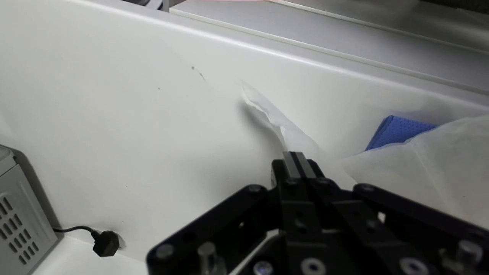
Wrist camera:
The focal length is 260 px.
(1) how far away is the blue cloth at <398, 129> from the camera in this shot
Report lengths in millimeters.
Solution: In camera coordinates, the blue cloth at <398, 129> has a depth of 255 mm.
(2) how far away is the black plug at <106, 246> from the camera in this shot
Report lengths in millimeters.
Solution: In camera coordinates, the black plug at <106, 246> has a depth of 534 mm.
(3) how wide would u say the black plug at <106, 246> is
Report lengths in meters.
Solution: The black plug at <106, 246> has a width of 0.049 m.
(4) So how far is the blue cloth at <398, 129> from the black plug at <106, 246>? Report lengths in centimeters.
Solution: Measured point to point, the blue cloth at <398, 129> and the black plug at <106, 246> are 56.1 cm apart.
